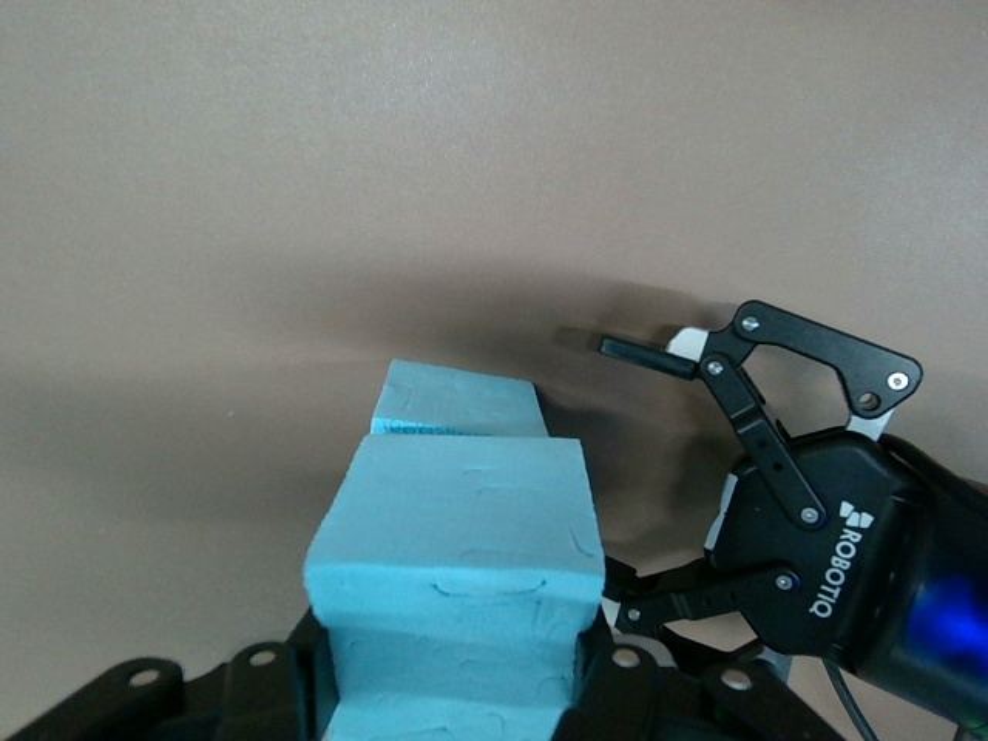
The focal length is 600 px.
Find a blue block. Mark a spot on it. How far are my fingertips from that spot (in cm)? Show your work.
Where the fingertips would meet: pixel (461, 603), depth ≈ 16.4 cm
Blue block: pixel (426, 400), depth ≈ 20.8 cm
Forward = object depth − fingertip depth = 20.8 − 16.4 = 4.4 cm
Right of the fingertips ≈ -1.5 cm
Down from the fingertips ≈ -5.4 cm
Total distance = √(forward² + right² + down²) = √(4.4² + (-1.5)² + (-5.4)²) = 7.1 cm
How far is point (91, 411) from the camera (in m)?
0.24
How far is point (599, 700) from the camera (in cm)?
9.8
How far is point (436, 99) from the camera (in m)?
0.21
